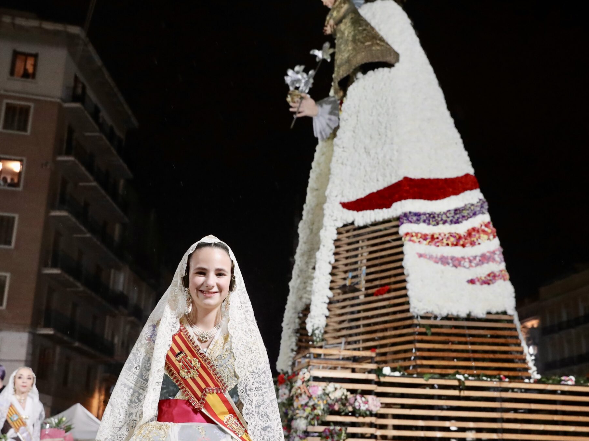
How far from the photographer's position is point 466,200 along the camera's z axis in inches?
390

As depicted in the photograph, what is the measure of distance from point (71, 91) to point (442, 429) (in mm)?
11630

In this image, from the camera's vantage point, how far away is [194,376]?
294cm

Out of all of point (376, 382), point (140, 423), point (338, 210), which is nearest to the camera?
point (140, 423)

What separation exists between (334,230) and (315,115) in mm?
1772

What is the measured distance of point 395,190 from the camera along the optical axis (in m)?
9.96

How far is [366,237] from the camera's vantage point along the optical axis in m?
10.2

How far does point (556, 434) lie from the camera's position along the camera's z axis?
863 centimetres

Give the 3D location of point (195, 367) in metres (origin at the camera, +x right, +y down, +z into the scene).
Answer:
(-0.38, 0.57, 2.96)

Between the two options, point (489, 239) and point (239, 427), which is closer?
point (239, 427)

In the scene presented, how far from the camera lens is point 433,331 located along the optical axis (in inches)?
366

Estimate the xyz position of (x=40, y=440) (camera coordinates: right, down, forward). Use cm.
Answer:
(-205, 178, 620)

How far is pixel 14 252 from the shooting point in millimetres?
15155

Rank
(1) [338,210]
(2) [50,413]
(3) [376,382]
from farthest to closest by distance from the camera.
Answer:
(2) [50,413], (1) [338,210], (3) [376,382]

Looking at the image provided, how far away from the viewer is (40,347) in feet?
49.7

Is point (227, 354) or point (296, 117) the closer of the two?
point (227, 354)

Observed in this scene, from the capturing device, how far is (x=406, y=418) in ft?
28.3

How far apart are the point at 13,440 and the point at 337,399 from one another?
3.24m

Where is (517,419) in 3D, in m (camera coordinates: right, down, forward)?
(2.49, 2.22, 8.51)

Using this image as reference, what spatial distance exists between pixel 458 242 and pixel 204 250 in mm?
7098

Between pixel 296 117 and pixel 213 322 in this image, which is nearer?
pixel 213 322

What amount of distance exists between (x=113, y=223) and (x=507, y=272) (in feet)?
34.1

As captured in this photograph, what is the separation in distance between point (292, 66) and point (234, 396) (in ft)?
46.2
